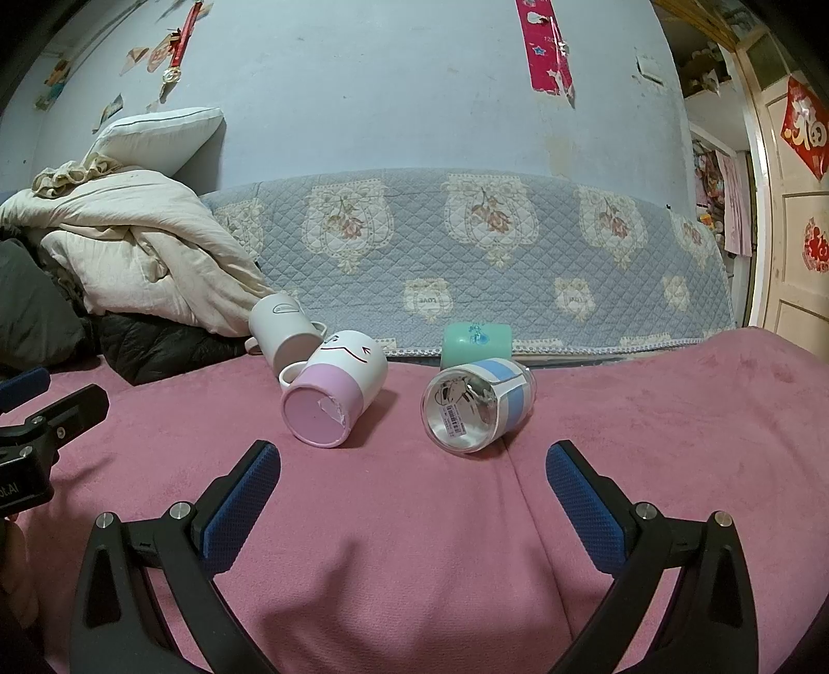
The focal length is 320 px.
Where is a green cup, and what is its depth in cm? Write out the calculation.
Pixel: (467, 342)
Edge pixels: (442, 346), (511, 336)
Size in pixels = √((511 - 442)² + (346 - 336)²) = 70 px
True size ≈ 9.1 cm
Distance from the camera = focal length × true size / size in pixels = 320 × 9.1 / 70 = 41.6 cm
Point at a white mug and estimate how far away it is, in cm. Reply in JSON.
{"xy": [286, 338], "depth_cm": 34.6}
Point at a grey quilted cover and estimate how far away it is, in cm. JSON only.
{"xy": [401, 253], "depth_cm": 59.1}
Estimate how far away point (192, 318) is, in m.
0.391
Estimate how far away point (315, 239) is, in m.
0.600
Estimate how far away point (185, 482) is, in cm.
17.1
